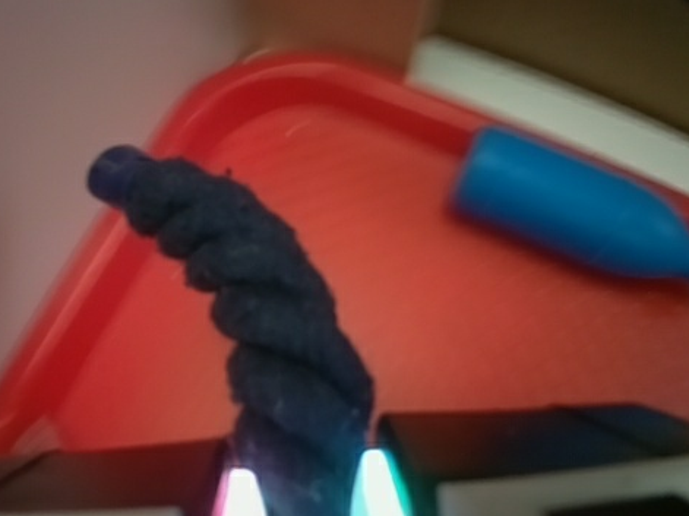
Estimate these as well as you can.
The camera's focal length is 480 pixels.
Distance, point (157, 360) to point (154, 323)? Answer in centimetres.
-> 1.4 cm.
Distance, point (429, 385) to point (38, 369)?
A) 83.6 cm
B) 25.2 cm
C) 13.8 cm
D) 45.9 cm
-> C
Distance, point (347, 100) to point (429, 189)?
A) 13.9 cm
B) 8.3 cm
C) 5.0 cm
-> C
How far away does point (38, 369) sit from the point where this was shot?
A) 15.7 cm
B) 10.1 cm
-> A
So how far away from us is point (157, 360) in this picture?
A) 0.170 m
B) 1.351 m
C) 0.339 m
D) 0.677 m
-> A
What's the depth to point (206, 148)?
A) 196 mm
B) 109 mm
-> A
